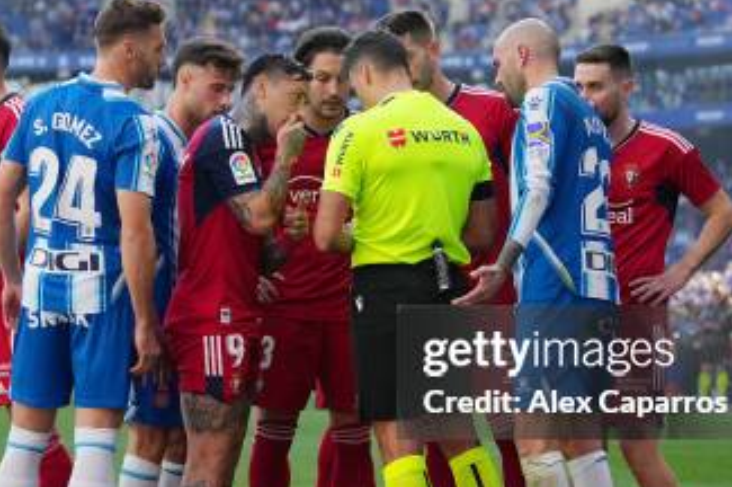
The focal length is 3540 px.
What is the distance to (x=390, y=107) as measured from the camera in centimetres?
1359

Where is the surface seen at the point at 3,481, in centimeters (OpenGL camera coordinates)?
(-143, -94, -1398)

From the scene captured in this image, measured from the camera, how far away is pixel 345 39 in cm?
1582

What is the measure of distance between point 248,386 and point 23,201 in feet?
5.76

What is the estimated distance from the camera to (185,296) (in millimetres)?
14519

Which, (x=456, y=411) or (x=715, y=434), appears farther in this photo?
(x=715, y=434)

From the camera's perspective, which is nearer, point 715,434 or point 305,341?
point 305,341

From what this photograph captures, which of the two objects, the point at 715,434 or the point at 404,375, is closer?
the point at 404,375

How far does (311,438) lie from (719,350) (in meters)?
12.4

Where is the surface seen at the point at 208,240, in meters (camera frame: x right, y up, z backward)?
(-0.65, 0.01, -14.54)

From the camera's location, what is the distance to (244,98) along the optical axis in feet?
50.0

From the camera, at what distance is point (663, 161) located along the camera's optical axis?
15.9m

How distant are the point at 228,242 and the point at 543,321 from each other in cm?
139

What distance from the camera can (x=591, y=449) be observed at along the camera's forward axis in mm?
13870

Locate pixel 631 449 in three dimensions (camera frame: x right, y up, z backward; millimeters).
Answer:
(1113, -864, -14892)

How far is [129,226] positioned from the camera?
535 inches

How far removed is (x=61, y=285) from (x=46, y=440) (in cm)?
72

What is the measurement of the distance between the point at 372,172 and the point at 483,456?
1.18m

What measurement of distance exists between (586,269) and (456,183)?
30.0 inches

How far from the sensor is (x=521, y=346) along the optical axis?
14.0m

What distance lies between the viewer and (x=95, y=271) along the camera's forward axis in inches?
546
